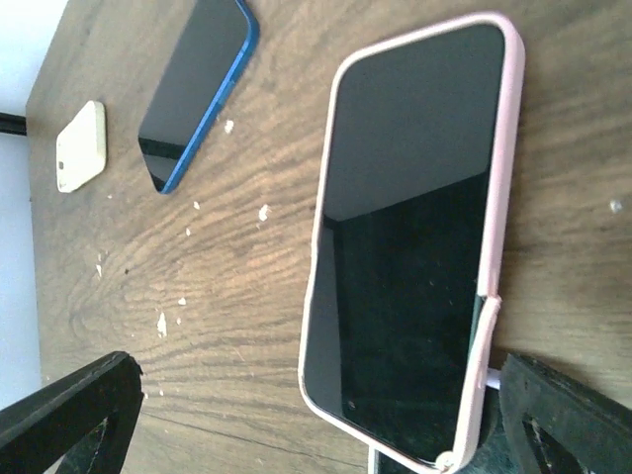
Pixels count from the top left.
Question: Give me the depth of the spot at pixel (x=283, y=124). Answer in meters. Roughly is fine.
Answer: Roughly 0.21 meters.

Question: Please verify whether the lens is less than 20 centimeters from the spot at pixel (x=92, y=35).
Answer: Nope.

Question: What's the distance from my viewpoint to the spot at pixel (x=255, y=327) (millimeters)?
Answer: Roughly 228 millimeters.

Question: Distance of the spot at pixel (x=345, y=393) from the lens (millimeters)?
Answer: Roughly 156 millimeters.

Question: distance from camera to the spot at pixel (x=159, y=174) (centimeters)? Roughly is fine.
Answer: Roughly 29 centimeters.

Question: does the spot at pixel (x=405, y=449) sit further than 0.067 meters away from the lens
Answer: Yep.

